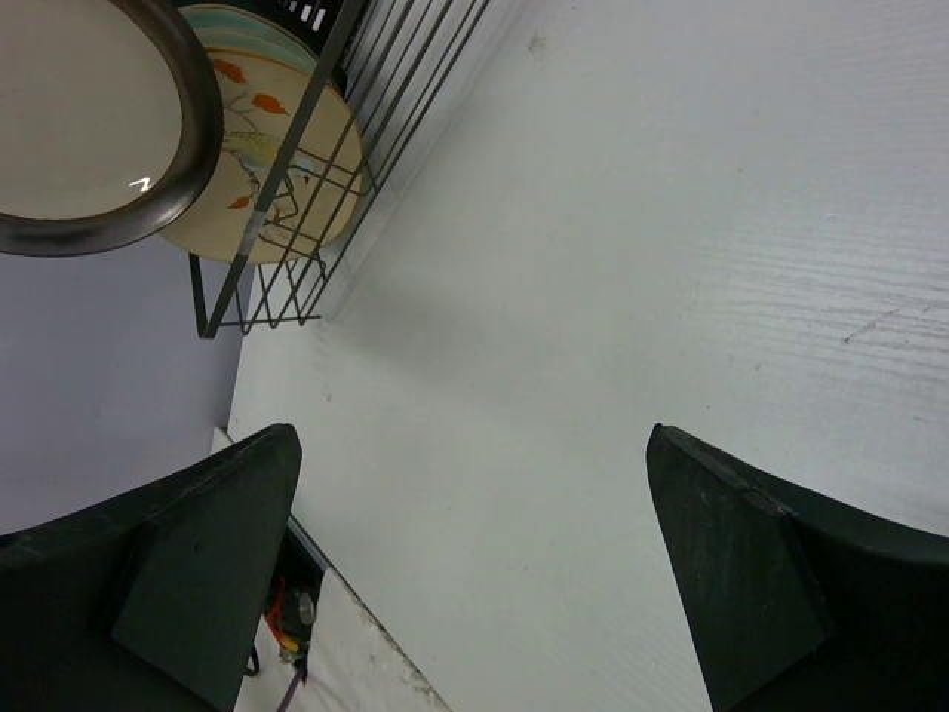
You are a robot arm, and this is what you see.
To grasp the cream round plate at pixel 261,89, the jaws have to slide left.
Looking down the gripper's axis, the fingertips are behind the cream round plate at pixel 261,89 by 36.4 cm.
